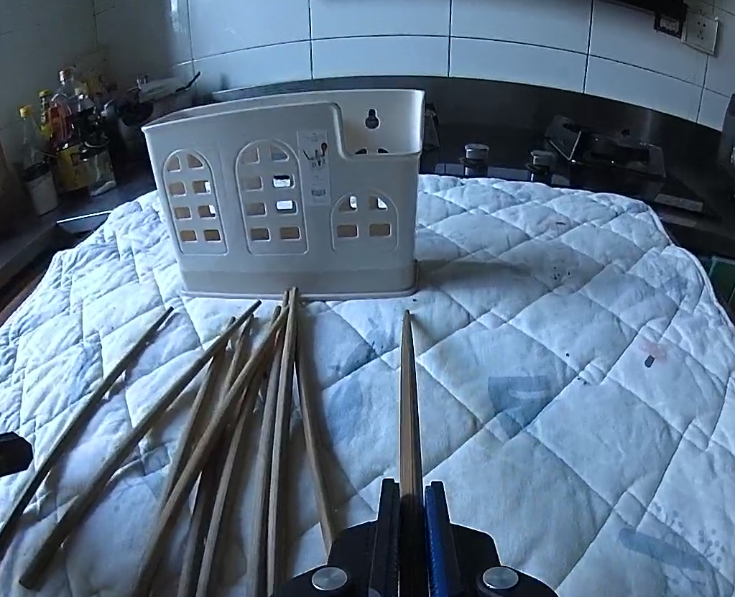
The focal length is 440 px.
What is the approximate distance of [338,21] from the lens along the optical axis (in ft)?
3.000

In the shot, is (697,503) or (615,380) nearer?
(697,503)

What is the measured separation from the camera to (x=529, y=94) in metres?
0.913

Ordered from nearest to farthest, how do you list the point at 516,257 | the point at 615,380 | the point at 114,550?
the point at 114,550 < the point at 615,380 < the point at 516,257

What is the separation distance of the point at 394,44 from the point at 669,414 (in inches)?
39.14

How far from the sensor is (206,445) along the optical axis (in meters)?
0.200

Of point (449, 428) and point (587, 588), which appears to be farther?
point (449, 428)

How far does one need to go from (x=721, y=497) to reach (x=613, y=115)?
39.39 inches

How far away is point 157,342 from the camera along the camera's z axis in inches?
11.50

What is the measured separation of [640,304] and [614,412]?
0.133 metres

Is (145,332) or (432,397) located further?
(145,332)

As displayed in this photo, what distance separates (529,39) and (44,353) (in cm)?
106.7

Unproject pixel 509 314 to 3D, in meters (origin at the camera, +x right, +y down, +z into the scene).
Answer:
(0.099, 0.009, 0.298)

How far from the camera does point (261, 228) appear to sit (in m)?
0.301

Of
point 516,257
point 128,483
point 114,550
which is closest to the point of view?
point 114,550

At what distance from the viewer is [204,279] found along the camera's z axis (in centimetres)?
33.4

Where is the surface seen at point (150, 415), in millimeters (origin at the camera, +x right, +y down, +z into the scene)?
(-124, 60, 223)

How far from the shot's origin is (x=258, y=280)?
32.3 cm

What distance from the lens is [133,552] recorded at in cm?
15.9

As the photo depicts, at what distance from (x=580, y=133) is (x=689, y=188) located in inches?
9.76

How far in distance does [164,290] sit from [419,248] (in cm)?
22.3

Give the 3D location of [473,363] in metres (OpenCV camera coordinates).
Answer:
(0.063, 0.038, 0.257)

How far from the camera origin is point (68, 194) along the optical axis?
80.3 centimetres
